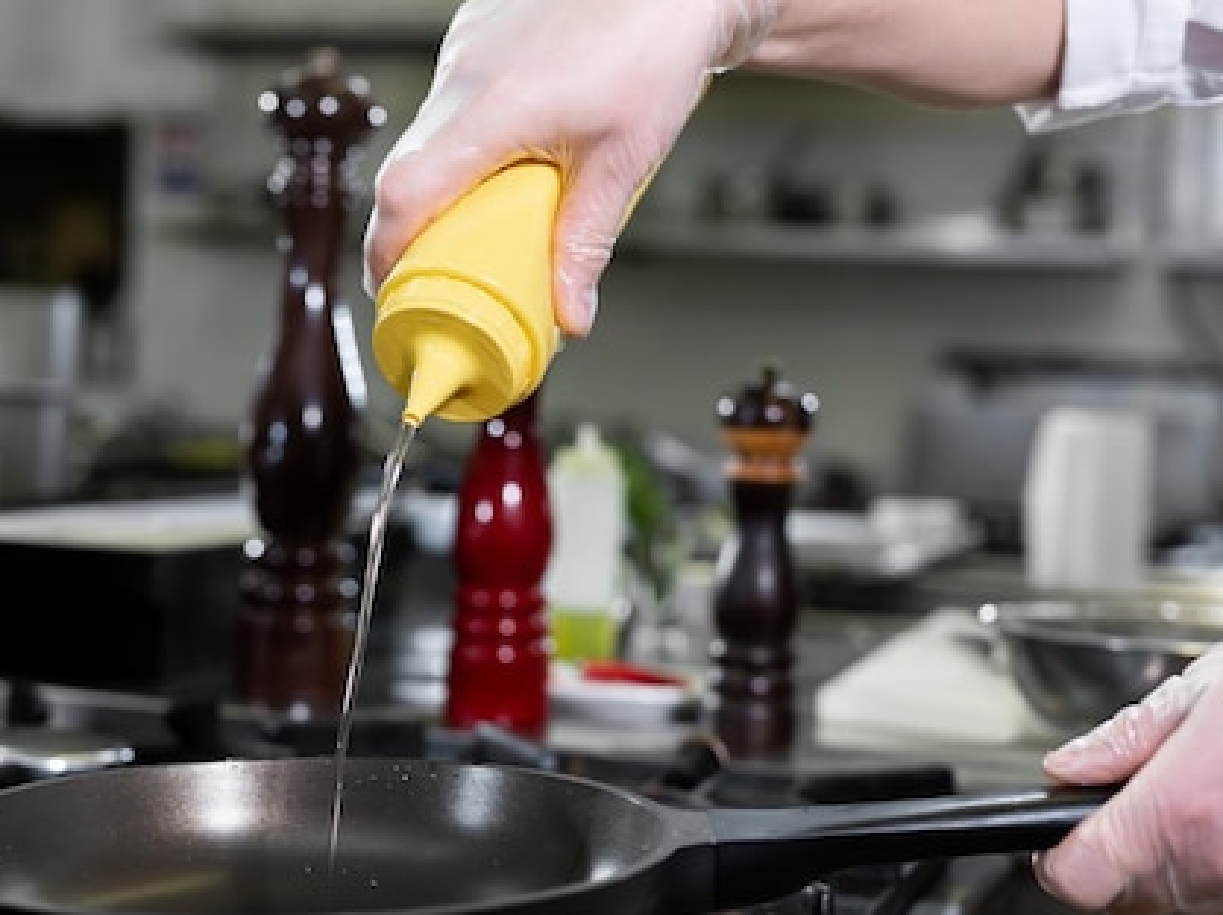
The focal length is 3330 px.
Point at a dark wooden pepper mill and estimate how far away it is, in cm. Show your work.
Pixel: (306, 409)
Edge pixels: (294, 714), (324, 51)
Apparent size = sqrt((324 - 294)^2 + (714 - 51)^2) = 664 px
Actual size: about 37.9 cm
Depth = focal length * actual size / apparent size = 3330 * 37.9 / 664 = 190.1 cm
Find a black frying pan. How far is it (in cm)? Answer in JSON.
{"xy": [388, 898], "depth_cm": 141.6}
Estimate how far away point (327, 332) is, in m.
1.907
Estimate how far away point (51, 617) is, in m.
1.963
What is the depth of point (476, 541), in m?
1.850
